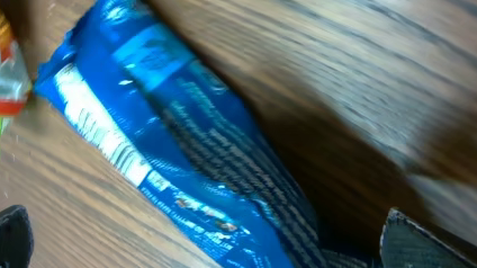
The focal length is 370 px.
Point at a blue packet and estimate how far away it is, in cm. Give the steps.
Location: (142, 99)
Edge pixels: (156, 206), (253, 122)
Apparent size = √((253 - 156)² + (206 - 122)²) = 128 px
Real size ≈ 4.2 cm
Distance = focal length · real size / apparent size = 370 · 4.2 / 128 = 12.1 cm
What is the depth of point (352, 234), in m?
0.124
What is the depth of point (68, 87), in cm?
12.7
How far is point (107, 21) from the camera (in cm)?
12.8
